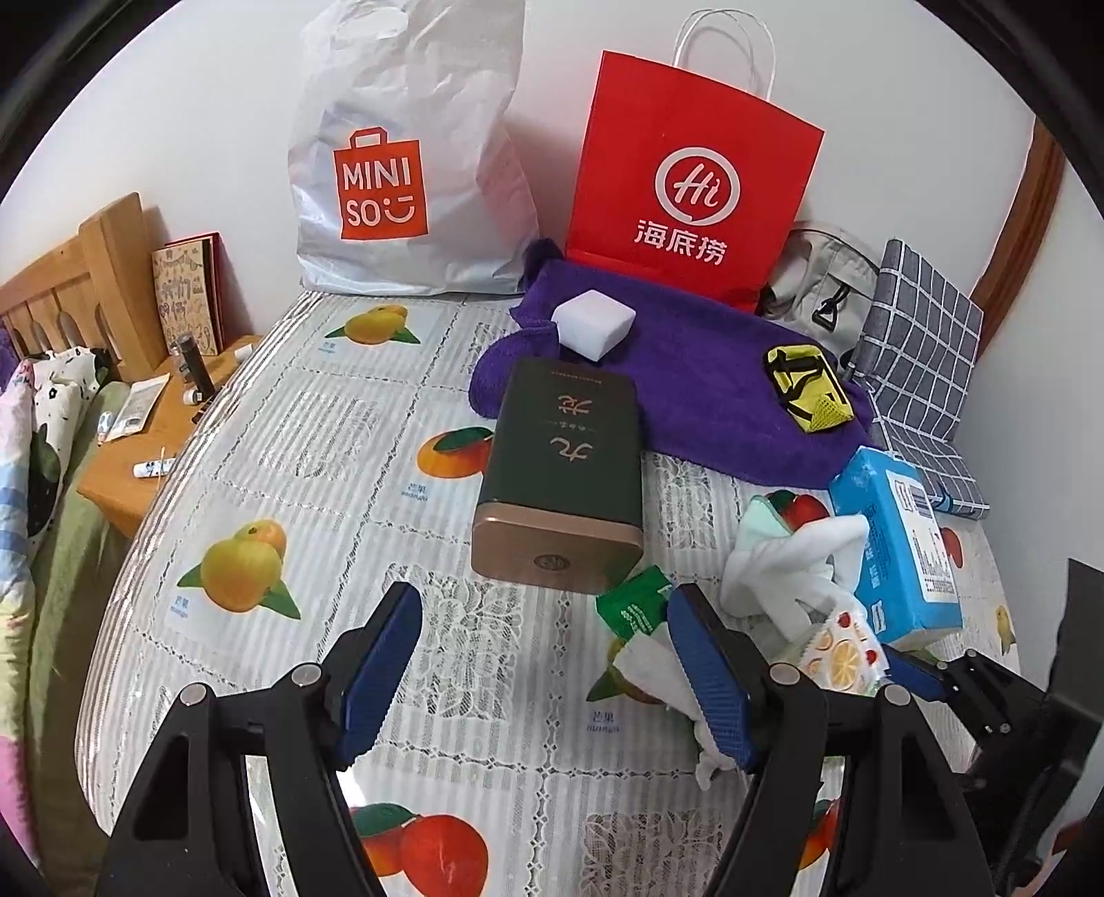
**Tell me the coordinates of the yellow pouch in the camera's frame of reference, where the axes are x right, y up, z backward, in m.**
[0.270, 0.096, -0.369]

**Give the position of the white sponge in the camera frame (x right, y up, z backward), in m.**
[0.038, 0.124, -0.321]

**in camera coordinates (x right, y up, z backward), what is the position of the green sachet? use m.**
[0.048, -0.070, -0.221]

